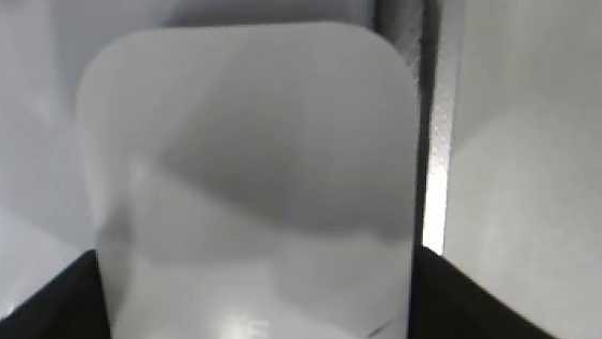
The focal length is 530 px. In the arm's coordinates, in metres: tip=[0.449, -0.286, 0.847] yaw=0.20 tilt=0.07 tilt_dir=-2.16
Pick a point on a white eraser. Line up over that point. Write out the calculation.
White eraser: pixel (251, 244)
Spot straight below the gripper: (254, 281)
Offset right in the picture ≈ -0.001 m
Offset up in the picture ≈ 0.017 m
Picture right, in the arm's axes = (cos(yaw), sin(yaw)) = (cos(0.20), sin(0.20)) = (0.980, 0.199)
Picture up, in the arm's axes = (-sin(yaw), cos(yaw)) = (-0.199, 0.980)
Move = offset right × picture right + offset up × picture up = -0.001 × (0.980, 0.199) + 0.017 × (-0.199, 0.980) = (-0.004, 0.016) m
New position = tip + move = (0.449, -0.286) + (-0.004, 0.016) = (0.445, -0.270) m
Length of the move = √((-0.004)² + 0.016²) = 0.016 m
Lined up before the move (within 0.02 m)? 0.016 < 0.02, so yes
